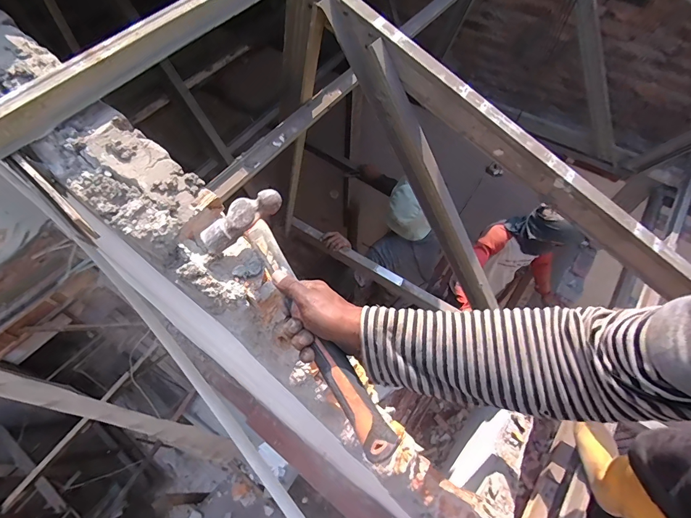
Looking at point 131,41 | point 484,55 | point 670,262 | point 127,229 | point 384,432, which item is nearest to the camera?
point 384,432

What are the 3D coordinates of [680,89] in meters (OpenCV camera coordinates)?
(1.622, -0.819, 1.755)

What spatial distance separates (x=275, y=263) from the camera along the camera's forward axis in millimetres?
470

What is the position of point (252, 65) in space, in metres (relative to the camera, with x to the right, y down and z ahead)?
(-0.574, -1.196, 2.244)

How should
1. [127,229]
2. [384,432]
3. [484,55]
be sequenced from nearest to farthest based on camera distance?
1. [384,432]
2. [127,229]
3. [484,55]

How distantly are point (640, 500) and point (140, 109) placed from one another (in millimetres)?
2297

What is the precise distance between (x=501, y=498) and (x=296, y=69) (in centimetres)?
159.4

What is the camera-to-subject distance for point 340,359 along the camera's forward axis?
425 millimetres

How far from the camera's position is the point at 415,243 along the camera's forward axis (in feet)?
5.292

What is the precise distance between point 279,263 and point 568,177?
0.617 meters

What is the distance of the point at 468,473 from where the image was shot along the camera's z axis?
1.866 m

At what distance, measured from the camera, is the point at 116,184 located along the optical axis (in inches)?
19.91

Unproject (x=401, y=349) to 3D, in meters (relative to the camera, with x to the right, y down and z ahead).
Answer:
(0.061, 0.099, 0.395)

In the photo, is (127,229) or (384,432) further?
(127,229)

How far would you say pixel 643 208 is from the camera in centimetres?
208.6

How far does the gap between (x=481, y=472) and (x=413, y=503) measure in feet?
1.783

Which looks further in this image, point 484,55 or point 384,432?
point 484,55

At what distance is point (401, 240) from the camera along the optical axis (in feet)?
5.311

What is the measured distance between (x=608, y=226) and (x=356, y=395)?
657mm

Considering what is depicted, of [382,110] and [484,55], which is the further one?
[484,55]

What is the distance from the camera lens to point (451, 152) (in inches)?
59.93

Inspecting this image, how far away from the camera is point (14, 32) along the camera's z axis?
53.2 centimetres

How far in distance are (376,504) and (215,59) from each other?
233.3 centimetres
